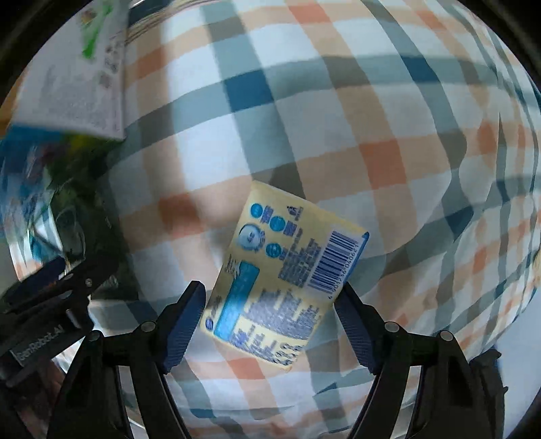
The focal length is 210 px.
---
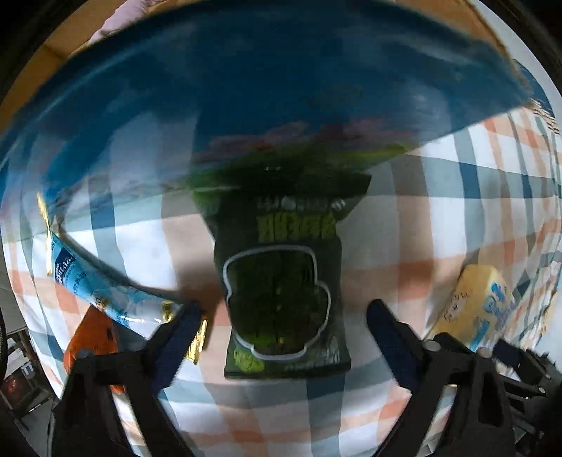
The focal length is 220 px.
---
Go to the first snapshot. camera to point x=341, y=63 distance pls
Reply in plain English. The distance from the camera to point x=341, y=63 is 0.110 m.
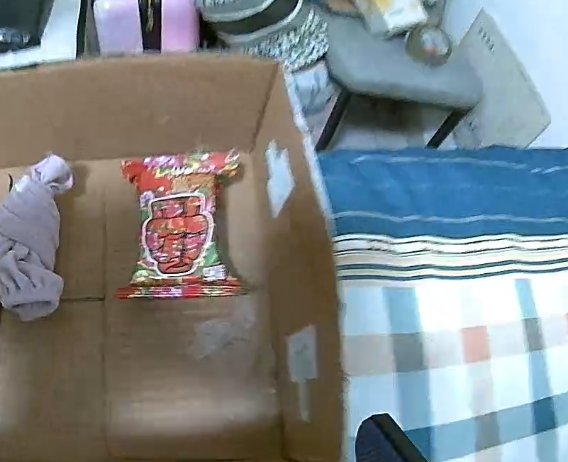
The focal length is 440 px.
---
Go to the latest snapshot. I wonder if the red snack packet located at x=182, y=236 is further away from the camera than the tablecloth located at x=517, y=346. no
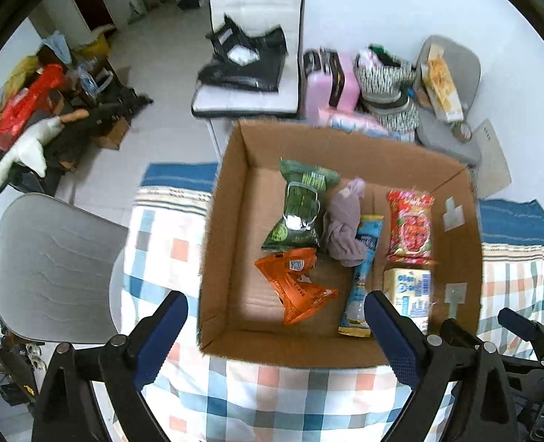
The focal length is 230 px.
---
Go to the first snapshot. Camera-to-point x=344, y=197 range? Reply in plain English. The depth of point x=344, y=197 is 0.129 m.
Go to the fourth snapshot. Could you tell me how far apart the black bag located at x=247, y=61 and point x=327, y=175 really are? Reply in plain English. Taking depth into account, the black bag located at x=247, y=61 and point x=327, y=175 are 0.747 m apart.
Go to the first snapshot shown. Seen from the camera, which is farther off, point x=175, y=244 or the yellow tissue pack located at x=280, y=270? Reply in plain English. Ranking point x=175, y=244 and the yellow tissue pack located at x=280, y=270 by depth, the farther comes out as point x=175, y=244.
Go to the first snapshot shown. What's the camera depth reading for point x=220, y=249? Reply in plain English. As far as I can tell, point x=220, y=249 is 0.141 m from the camera.
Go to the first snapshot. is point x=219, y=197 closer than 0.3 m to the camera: yes
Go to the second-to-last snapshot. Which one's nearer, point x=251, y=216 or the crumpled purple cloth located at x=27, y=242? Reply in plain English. Between point x=251, y=216 and the crumpled purple cloth located at x=27, y=242, the lens is nearest to the crumpled purple cloth located at x=27, y=242.
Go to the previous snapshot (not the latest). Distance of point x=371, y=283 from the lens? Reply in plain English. Point x=371, y=283 has a depth from the camera of 0.325 m.
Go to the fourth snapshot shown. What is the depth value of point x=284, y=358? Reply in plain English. The range from the camera to point x=284, y=358 is 0.182 m.
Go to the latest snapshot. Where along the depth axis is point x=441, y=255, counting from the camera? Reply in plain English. The range from the camera to point x=441, y=255 is 0.273 m.
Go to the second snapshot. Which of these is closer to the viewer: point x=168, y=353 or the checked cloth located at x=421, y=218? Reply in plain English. The nearer to the camera, of point x=168, y=353 and the checked cloth located at x=421, y=218, is point x=168, y=353.
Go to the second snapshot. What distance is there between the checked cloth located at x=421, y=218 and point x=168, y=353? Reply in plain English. The direct distance between the checked cloth located at x=421, y=218 and point x=168, y=353 works out to 0.153 m.
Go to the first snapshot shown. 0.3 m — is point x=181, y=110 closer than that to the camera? yes
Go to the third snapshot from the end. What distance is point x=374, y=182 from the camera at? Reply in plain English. Point x=374, y=182 is at a depth of 0.111 m.
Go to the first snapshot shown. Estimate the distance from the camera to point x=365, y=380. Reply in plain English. Seen from the camera, point x=365, y=380 lies at a depth of 0.158 m.
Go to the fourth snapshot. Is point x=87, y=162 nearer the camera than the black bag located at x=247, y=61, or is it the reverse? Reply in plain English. Looking at point x=87, y=162 and the black bag located at x=247, y=61, what sits nearer the lens is the black bag located at x=247, y=61.
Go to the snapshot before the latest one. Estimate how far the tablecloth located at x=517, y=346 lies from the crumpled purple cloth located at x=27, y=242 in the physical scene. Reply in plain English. The segment joining the crumpled purple cloth located at x=27, y=242 and the tablecloth located at x=517, y=346 has a length of 0.389 m.
